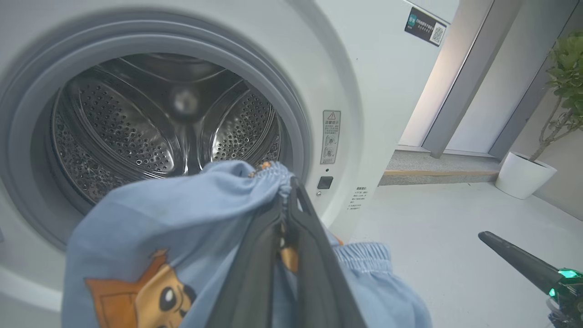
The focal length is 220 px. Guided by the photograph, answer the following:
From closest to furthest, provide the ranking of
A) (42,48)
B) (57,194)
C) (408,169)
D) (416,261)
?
(42,48) < (57,194) < (416,261) < (408,169)

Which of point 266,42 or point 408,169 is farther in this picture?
point 408,169

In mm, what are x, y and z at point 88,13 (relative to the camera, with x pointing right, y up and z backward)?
(-155, 111, -165)

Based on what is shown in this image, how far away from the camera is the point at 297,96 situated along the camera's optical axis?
0.259 metres

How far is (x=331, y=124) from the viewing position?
0.292 m

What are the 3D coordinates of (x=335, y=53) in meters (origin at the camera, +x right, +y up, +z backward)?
(0.049, 0.110, -0.239)

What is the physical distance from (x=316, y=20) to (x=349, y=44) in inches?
1.66

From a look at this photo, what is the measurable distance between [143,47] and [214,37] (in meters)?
0.060

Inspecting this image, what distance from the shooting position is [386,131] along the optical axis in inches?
12.19

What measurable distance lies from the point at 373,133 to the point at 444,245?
1077 mm

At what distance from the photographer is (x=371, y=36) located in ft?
0.785

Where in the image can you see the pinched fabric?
(182, 214)

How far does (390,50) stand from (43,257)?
46.7 centimetres

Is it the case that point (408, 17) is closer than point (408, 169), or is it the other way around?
point (408, 17)

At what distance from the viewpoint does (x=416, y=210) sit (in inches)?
50.83

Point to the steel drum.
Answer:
[150,123]

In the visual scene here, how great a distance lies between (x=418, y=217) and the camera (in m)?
1.232

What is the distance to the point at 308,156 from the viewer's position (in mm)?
304

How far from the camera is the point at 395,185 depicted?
1.525 metres

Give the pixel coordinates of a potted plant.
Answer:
(528, 173)
